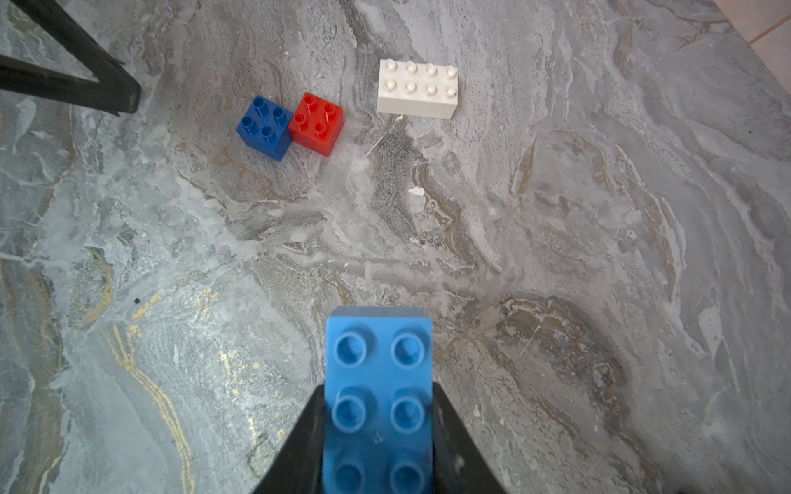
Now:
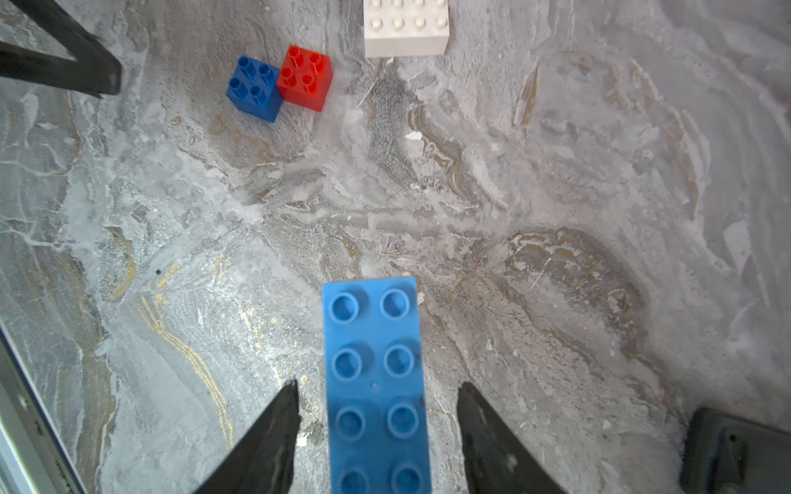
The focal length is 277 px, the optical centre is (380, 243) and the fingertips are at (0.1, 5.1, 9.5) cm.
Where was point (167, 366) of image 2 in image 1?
[130, 407]
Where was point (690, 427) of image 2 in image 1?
out of view
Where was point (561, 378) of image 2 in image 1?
[546, 452]
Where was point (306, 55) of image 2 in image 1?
[321, 104]
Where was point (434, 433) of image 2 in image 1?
out of view
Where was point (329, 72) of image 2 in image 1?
[341, 121]
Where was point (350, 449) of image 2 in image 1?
out of view
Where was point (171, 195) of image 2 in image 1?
[164, 221]
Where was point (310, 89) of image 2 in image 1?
[320, 136]
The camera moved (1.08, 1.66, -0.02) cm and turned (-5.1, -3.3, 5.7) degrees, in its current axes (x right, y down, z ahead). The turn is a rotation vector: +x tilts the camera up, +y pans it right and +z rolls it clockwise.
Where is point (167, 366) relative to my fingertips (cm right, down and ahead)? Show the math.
Same point in image 1: (130, 407)
Lens distortion: small
Corrected for the turn = (130, 407) rotated by (5.1, 3.3, -5.7) degrees = (183, 390)
Parallax in y = 390 - 366 = 24 px
Pixels from centre = 390 - 243 = 147 px
Depth = (focal length * move down - pixels from centre * move ahead) / parallax = (277 * 1.66 - 147 * (-0.02)) / 24 = (459.82 - (-2.94)) / 24 = 462.76 / 24 = 19.3 cm
Right of the camera: about -14.8 cm
Down from the camera: about 8.0 cm
From the fingertips = (right, down, depth) - fingertips = (-14.8, 8.0, 19.3) - (0.1, 5.1, 9.5) = (-14.9, 2.9, 9.8) cm
Between the fingers? no
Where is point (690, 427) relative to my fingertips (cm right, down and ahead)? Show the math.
Same point in image 1: out of view, so can't triangulate
Depth: about 19.6 cm
Right of the camera: about 22.0 cm
Down from the camera: about 12.1 cm
From the fingertips = (right, down, depth) - fingertips = (22.0, 12.1, 19.6) - (0.1, 5.1, 9.5) = (21.9, 7.0, 10.1) cm
Between the fingers? no
